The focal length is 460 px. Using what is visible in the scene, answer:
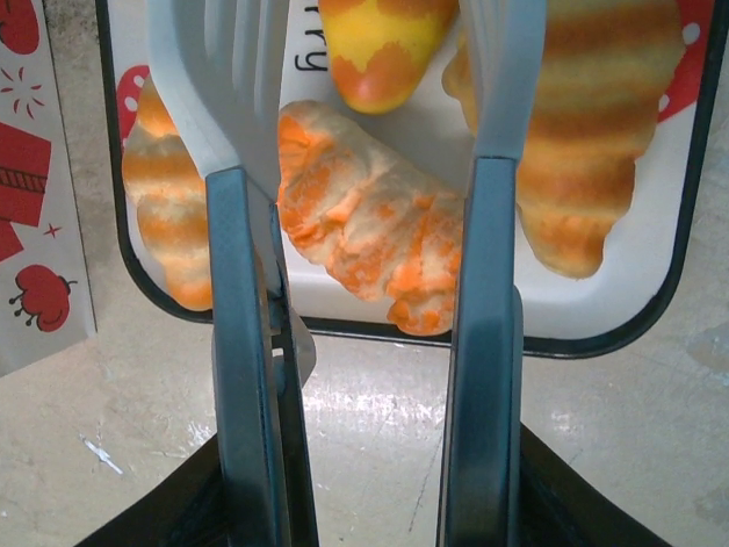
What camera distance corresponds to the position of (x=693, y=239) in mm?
197

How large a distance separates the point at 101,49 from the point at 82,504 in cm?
29.3

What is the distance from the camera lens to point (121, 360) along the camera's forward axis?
10.93 inches

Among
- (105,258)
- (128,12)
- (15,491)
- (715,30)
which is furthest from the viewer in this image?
(15,491)

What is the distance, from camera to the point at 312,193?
0.18 m

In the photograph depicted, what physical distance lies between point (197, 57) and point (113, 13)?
197 millimetres

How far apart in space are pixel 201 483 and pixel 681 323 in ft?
0.72

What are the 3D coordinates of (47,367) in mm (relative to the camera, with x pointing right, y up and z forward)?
(-205, -61, 292)

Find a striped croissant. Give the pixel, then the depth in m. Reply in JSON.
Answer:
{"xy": [586, 144], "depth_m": 0.156}

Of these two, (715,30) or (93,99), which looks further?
(93,99)

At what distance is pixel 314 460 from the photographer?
0.26 meters

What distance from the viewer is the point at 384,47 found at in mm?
175

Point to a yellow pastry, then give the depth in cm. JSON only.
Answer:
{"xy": [377, 40], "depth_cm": 17.3}

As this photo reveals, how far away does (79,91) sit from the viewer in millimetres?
243

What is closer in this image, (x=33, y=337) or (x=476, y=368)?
(x=476, y=368)

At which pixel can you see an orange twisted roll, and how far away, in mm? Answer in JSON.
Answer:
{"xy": [366, 225], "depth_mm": 177}

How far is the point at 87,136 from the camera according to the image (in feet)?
0.81

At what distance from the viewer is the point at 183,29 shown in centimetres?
7.1

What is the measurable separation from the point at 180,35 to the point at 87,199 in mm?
228

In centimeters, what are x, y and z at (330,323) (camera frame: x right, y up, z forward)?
(-1.7, -2.5, 22.9)
